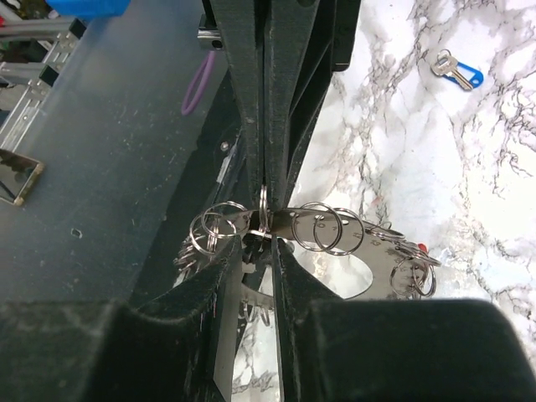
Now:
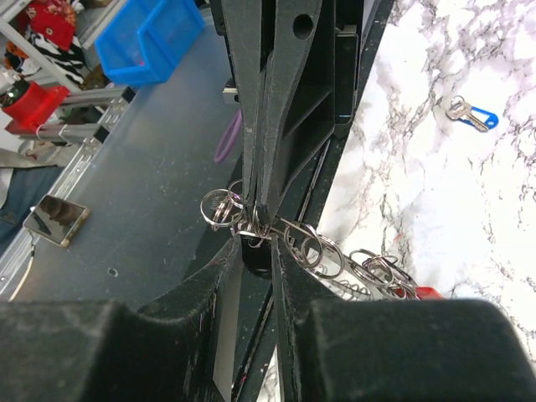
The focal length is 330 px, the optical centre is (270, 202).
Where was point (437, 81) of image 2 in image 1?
[424, 31]
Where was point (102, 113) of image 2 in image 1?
[47, 50]
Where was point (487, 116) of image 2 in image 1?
[472, 74]
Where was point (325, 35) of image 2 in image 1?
moved
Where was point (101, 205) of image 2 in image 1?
[57, 159]
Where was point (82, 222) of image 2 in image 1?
[36, 178]
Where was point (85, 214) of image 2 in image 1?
[40, 169]
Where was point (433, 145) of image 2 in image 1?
[416, 103]
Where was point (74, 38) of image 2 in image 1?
out of view
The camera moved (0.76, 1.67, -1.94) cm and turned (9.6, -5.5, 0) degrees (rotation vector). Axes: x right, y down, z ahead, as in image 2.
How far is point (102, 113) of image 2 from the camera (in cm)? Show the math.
In image 1: (47, 50)
Lens distortion: small
With the camera's turn undone = (47, 50) rotated by (-9.6, 5.5, 0) degrees = (101, 119)
Disparity in y = 119 − 113 = 6 px, too small to triangulate
Depth by eye ≈ 79.6 cm
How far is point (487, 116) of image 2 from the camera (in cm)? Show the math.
In image 1: (472, 74)
Lens distortion: small
With the camera's turn undone = (472, 74) rotated by (-9.6, 5.5, 0) degrees = (507, 128)
Disparity in x = 507 − 487 = 20 px
Pixels from centre = 507 − 270 = 237 px
Depth = (focal length × move right − pixels from centre × move ahead) / disparity = (330 × 0.76 − 237 × (-1.94)) / 20 = (250.8 − (-459.78)) / 20 = 710.58 / 20 = 35.5 cm
